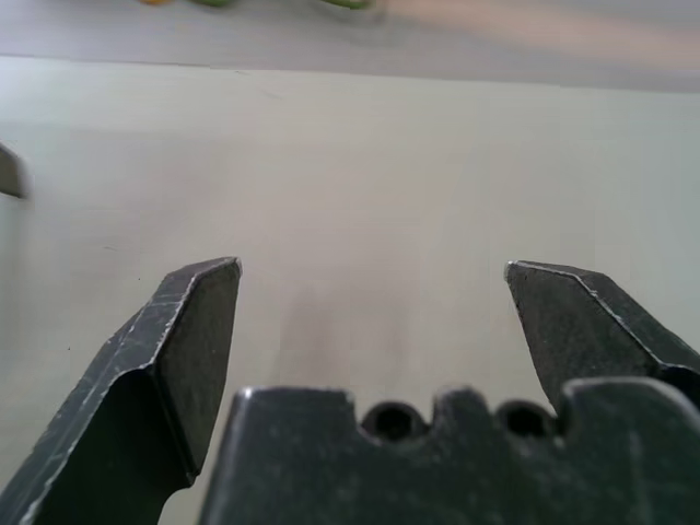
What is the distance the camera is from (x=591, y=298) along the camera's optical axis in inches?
2.81

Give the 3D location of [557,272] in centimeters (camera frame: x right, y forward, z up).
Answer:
(4.1, 8.2, -0.2)

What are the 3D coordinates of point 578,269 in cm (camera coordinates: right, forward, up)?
(4.4, 8.1, -0.2)

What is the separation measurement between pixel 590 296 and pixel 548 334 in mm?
14

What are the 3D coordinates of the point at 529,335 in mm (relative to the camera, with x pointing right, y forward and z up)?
(39, 91, -16)

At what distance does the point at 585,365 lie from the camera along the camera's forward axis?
0.234ft

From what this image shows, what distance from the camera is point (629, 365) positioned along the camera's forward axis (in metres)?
0.063

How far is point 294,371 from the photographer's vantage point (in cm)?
11.9

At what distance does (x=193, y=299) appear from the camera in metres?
0.070

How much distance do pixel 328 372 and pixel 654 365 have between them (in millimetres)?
79

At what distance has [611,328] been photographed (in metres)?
0.066

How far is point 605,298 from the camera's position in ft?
0.230

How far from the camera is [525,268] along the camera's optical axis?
0.096 m

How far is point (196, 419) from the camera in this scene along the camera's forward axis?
69mm

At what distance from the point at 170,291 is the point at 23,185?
147 millimetres
